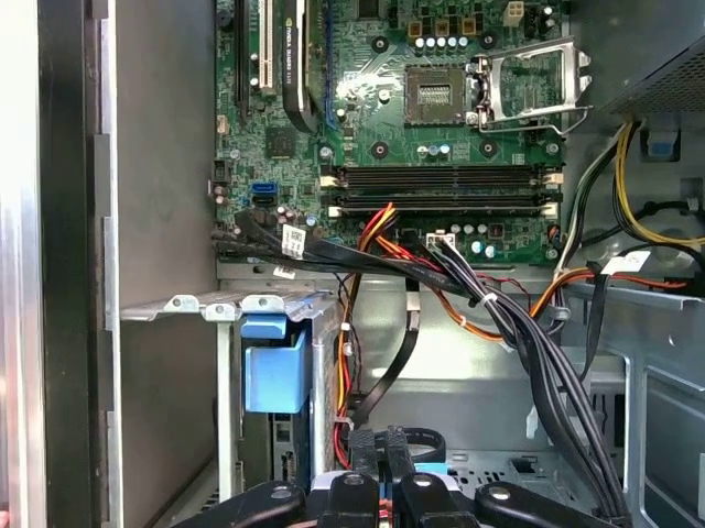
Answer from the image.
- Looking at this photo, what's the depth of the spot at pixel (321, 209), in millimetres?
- Close to 313 mm.
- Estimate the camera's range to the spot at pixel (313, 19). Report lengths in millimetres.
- 250 mm.
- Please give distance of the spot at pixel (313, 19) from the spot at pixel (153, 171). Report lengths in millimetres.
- Just about 126 mm.
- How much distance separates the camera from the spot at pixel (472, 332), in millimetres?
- About 324 mm.
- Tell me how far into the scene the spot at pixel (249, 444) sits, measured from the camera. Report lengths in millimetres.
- Depth: 182 mm.
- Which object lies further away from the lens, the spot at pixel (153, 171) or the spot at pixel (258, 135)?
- Looks like the spot at pixel (258, 135).
